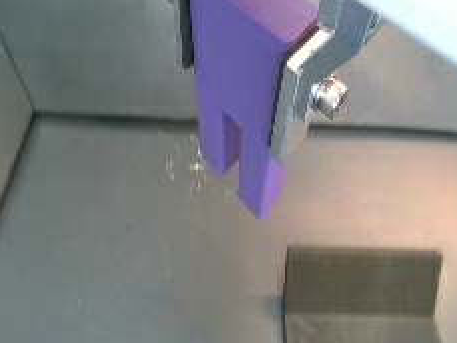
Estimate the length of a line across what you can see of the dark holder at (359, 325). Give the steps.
True span ≈ 11.7 cm
Edges: (285, 328), (435, 328)
Span in the image = 435 − 285 = 150 px
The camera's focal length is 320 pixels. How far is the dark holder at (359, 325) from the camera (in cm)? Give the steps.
Depth = focal length × true span ÷ span in the image = 320 × 11.7 ÷ 150 = 25.0 cm
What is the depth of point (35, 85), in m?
0.33
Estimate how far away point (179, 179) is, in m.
0.30
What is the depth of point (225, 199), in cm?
29.6
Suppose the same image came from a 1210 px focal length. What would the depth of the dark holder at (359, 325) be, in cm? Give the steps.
Depth = focal length × true span ÷ span in the image = 1210 × 11.7 ÷ 150 = 94.4 cm
